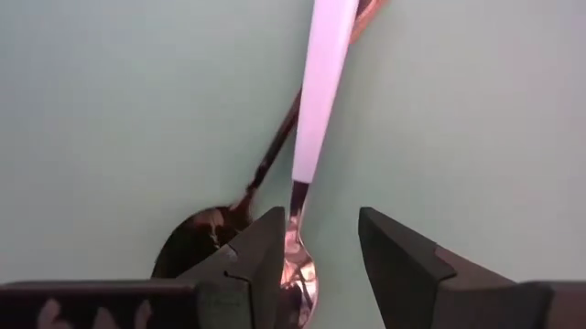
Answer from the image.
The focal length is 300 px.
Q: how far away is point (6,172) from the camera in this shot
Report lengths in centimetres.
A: Close to 13.5 centimetres.
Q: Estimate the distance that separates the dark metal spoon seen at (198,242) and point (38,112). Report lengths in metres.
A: ~0.091 metres
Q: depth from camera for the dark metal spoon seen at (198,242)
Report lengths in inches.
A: The dark metal spoon seen at (198,242) sits about 5.3 inches away.
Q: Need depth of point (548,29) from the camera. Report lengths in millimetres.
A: About 127 millimetres.
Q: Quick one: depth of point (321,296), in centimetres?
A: I'd estimate 14.6 centimetres.
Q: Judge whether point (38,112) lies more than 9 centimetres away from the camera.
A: Yes.
